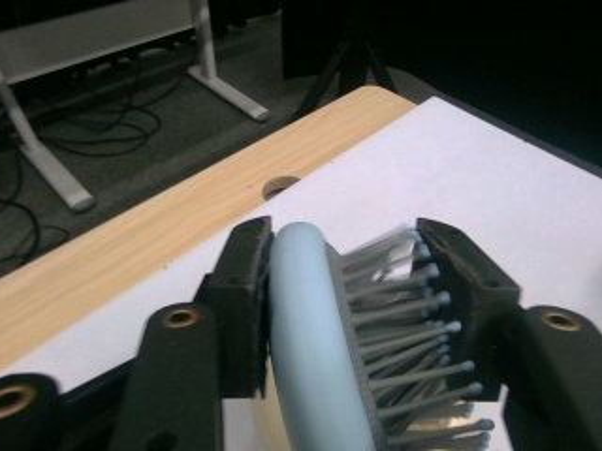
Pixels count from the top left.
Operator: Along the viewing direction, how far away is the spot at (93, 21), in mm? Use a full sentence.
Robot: From the lens, the spot at (93, 21) is about 1342 mm away.
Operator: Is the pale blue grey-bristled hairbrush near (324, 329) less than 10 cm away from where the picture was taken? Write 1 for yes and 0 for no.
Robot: 1
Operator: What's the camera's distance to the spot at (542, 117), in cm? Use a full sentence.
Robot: From where the picture was taken, the spot at (542, 117) is about 132.0 cm away.
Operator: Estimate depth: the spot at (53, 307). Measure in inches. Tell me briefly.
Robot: The depth of the spot at (53, 307) is 12.8 in.
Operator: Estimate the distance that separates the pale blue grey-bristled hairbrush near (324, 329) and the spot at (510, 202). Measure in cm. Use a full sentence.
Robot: Measured point to point, the pale blue grey-bristled hairbrush near (324, 329) and the spot at (510, 202) are 38.7 cm apart.
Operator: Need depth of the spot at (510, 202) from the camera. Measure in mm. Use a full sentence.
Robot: In camera coordinates, the spot at (510, 202) has a depth of 399 mm.
